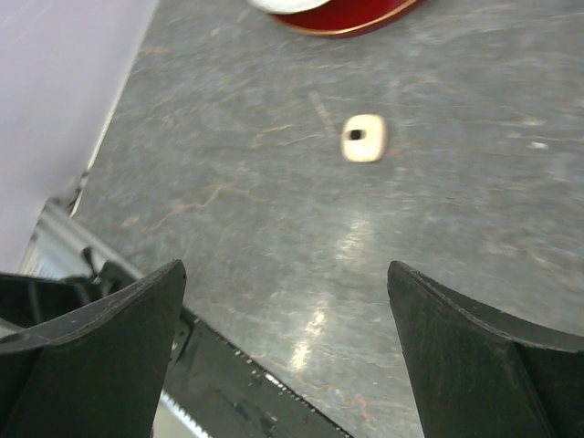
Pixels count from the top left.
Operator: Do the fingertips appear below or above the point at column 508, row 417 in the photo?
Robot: The fingertips appear above the point at column 508, row 417 in the photo.
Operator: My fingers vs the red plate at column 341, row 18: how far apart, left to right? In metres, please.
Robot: Just about 0.067 metres right.
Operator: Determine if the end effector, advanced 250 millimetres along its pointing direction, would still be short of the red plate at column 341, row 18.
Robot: Yes
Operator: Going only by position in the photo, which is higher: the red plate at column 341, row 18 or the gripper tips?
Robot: The red plate at column 341, row 18 is higher in the photo.
